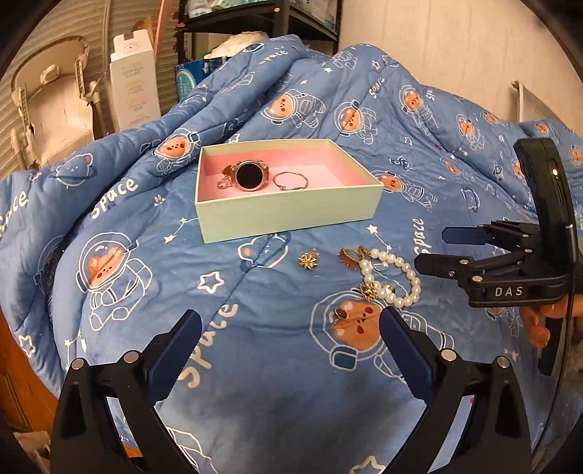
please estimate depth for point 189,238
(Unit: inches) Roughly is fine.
8

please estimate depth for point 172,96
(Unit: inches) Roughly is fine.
48

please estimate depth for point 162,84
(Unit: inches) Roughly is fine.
42

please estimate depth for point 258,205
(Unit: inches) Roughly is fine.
8

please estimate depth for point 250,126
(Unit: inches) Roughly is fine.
14

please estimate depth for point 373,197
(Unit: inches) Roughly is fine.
9

